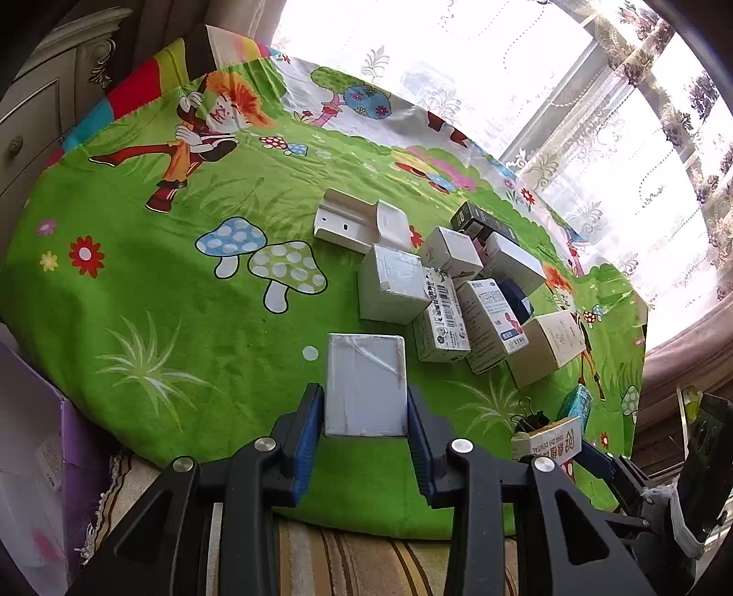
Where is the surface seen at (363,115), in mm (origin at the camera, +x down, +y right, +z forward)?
(-371, 3, 424)

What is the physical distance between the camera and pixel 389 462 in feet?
0.51

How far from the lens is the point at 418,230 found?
0.29 metres

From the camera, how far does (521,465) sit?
2.58 inches

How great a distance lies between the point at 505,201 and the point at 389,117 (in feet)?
0.92

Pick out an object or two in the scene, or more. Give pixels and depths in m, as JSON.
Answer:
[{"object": "green cartoon cloth", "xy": [151, 293], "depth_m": 0.142}, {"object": "plain white box", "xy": [365, 383], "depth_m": 0.109}]

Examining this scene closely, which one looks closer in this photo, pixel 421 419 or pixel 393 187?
pixel 421 419

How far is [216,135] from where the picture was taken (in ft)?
0.82

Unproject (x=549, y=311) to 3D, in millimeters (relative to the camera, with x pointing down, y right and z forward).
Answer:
(-9, 271, 342)

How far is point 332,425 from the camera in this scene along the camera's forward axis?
0.10 m

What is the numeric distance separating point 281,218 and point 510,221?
420mm

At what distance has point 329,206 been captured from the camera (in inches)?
9.50

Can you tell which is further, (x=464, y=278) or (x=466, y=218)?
(x=466, y=218)

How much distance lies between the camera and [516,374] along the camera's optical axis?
9.13 inches

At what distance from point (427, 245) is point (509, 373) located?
0.14 metres

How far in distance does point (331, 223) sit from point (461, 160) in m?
0.39

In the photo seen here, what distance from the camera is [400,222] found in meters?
0.24

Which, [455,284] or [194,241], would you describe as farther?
[455,284]
